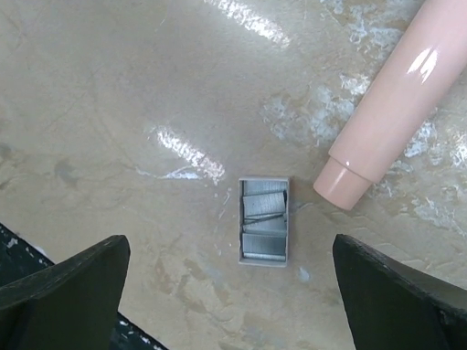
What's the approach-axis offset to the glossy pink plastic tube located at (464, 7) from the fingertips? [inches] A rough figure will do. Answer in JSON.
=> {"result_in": 3}
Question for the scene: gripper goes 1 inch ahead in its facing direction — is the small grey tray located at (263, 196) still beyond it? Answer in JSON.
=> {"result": true}
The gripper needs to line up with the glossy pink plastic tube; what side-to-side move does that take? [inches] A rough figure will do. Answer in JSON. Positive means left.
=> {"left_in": -4}
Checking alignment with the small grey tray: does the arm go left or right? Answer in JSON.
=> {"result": "right"}
